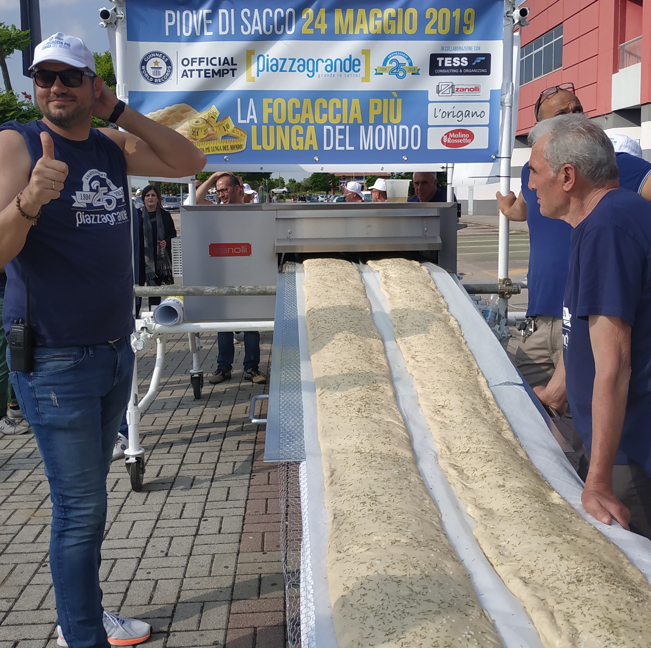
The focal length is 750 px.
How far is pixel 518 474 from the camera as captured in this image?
8.70 feet

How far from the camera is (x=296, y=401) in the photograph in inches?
126

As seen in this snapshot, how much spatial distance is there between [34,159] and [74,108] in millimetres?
237

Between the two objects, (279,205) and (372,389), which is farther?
(279,205)

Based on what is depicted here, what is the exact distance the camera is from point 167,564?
390 cm

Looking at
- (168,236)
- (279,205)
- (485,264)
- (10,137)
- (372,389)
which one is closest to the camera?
(10,137)

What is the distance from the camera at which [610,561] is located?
208cm

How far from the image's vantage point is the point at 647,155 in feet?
97.7

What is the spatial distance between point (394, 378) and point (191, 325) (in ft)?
5.60

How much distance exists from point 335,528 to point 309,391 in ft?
3.45

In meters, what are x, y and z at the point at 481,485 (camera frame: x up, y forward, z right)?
(-0.57, 2.63, 0.55)

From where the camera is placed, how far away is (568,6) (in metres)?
37.0

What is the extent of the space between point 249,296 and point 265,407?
2.32 metres

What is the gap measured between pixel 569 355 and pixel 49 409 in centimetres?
179

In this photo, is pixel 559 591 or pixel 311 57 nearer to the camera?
pixel 559 591

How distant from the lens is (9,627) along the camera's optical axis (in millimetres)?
3360

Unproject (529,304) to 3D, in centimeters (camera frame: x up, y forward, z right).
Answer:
(12, 435, 120)

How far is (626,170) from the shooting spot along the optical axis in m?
3.50

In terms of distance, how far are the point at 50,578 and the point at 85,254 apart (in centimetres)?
204

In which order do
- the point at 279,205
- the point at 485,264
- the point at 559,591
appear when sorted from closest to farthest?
the point at 559,591
the point at 279,205
the point at 485,264

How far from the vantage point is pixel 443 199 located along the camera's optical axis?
28.2 ft

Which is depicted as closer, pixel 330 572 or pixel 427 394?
pixel 330 572

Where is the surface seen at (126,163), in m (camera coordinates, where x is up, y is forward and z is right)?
(0.62, 2.94, -0.77)
